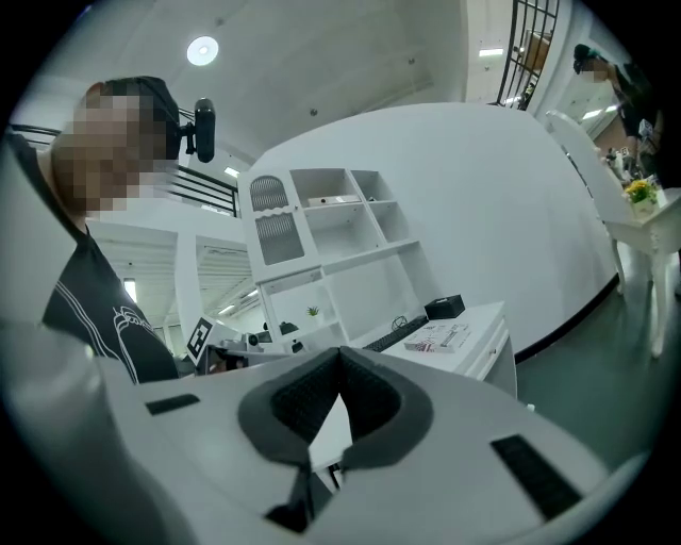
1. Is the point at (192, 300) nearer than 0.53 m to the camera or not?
No.
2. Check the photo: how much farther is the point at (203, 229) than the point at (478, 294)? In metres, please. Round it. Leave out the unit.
0.8
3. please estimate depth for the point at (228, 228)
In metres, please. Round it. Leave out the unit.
1.9
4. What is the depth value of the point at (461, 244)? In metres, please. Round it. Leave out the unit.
0.9
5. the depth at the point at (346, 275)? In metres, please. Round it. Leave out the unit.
1.1
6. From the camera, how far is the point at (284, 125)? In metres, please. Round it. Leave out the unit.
2.9
